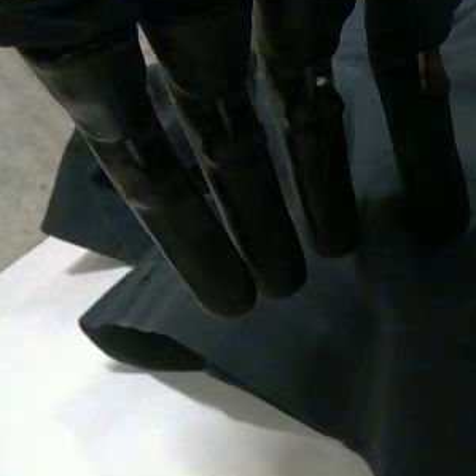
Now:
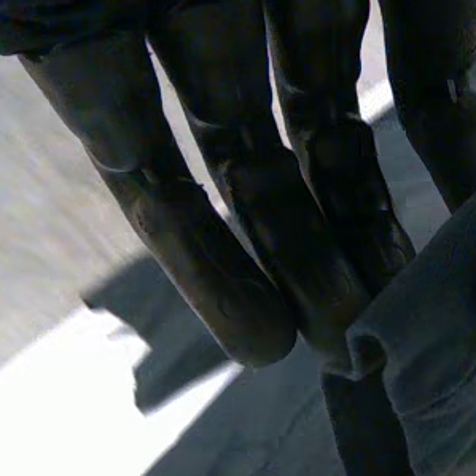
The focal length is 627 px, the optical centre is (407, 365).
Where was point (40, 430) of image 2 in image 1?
[2, 347]
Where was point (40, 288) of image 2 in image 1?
[14, 203]
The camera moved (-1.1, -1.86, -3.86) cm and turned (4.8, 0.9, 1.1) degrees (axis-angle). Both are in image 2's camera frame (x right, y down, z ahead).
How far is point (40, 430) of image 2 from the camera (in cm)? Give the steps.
Same point in image 1: (2, 347)
Lens distortion: too large to triangulate
Depth ~ 42.7 cm
